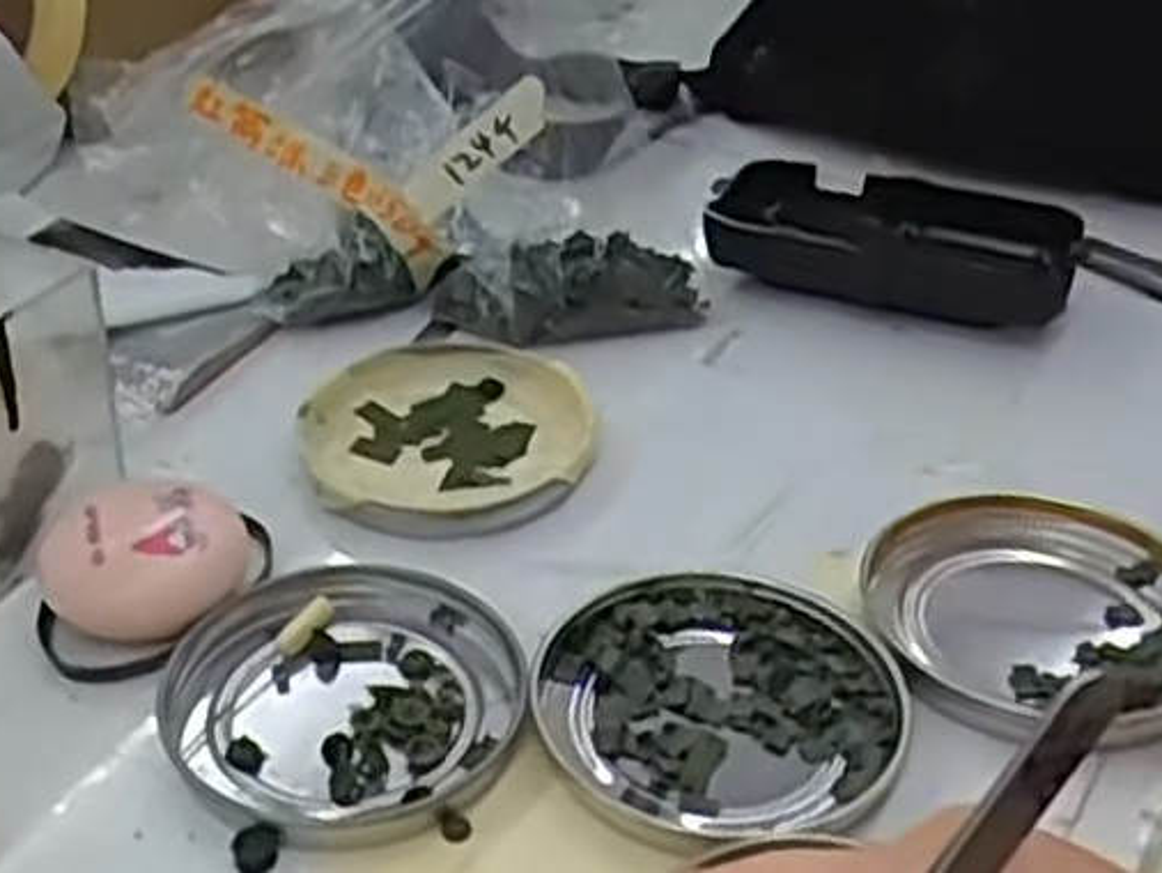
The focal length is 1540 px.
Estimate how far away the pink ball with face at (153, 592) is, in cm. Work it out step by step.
Edges: (36, 574), (270, 574)
Physical span ≈ 5.6 cm
Span in pixels = 270 - 36 = 234 px
Depth = focal length · physical span / span in pixels = 1540 · 5.6 / 234 = 36.9 cm
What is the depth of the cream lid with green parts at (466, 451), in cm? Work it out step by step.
Edges: (297, 438), (599, 438)
Physical span ≈ 8.3 cm
Span in pixels = 599 - 297 = 302 px
Depth = focal length · physical span / span in pixels = 1540 · 8.3 / 302 = 42.3 cm
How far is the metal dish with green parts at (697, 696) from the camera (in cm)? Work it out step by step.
Edges: (531, 710), (910, 710)
Physical span ≈ 8.4 cm
Span in pixels = 910 - 531 = 379 px
Depth = focal length · physical span / span in pixels = 1540 · 8.4 / 379 = 34.1 cm
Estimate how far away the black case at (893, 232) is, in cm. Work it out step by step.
Edges: (704, 208), (1072, 282)
Physical span ≈ 11.9 cm
Span in pixels = √((1072 - 704)² + (282 - 208)²) = 375 px
Depth = focal length · physical span / span in pixels = 1540 · 11.9 / 375 = 48.9 cm
